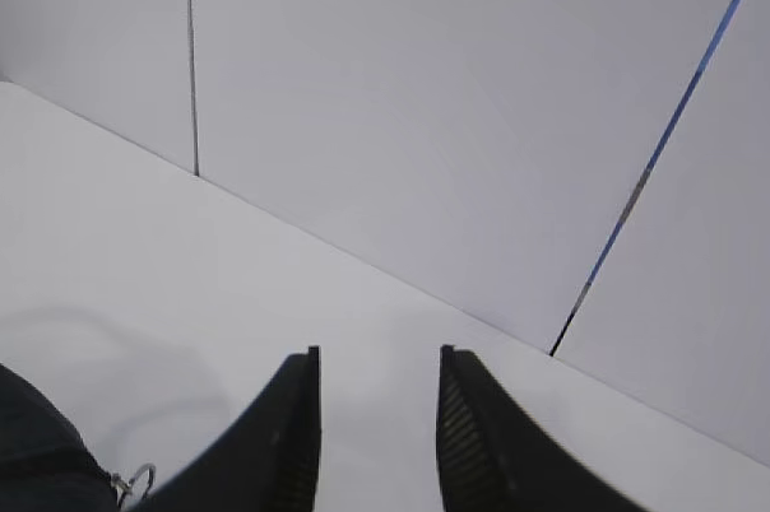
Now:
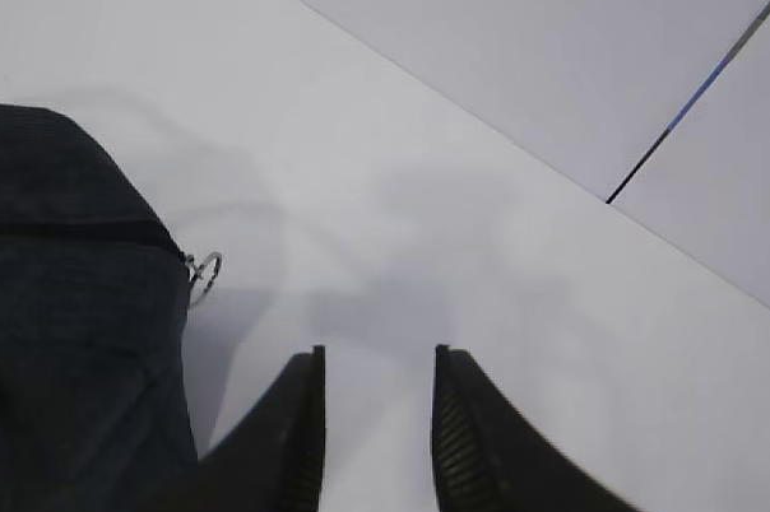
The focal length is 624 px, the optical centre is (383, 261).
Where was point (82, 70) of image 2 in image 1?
[41, 289]
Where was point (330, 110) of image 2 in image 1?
[279, 296]
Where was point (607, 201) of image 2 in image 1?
[550, 354]
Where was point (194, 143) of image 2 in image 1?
[146, 345]
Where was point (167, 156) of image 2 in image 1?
[120, 361]
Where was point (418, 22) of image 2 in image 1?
[353, 210]
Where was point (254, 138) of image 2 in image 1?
[205, 332]
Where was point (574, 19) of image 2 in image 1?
[484, 198]
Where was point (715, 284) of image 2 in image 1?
[668, 425]
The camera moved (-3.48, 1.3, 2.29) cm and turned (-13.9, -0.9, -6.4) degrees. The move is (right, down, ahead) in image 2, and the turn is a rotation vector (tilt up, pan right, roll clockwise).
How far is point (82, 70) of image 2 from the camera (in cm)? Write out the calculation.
In image 1: (41, 289)
Lens distortion: small
Without the rotation = (41, 289) rotated by (13.9, 0.9, 6.4) degrees = (52, 98)
Parallax in x = 52 - 82 = -30 px
Pixels from centre = 52 - 383 = -331 px
Depth = (focal length * move right - pixels from centre * move ahead) / parallax = (624 * (-3.48) - (-331) * 2.29) / (-30) = (-2171.52 - (-757.99)) / (-30) = -1413.53 / (-30) = 47.1 cm
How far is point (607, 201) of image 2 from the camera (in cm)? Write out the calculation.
In image 1: (550, 354)
Lens distortion: small
Without the rotation = (550, 354) rotated by (13.9, 0.9, 6.4) degrees = (556, 221)
Parallax in x = 556 - 607 = -51 px
Pixels from centre = 556 - 383 = 173 px
Depth = (focal length * move right - pixels from centre * move ahead) / parallax = (624 * (-3.48) - 173 * 2.29) / (-51) = (-2171.52 - 396.17) / (-51) = -2567.69 / (-51) = 50.3 cm
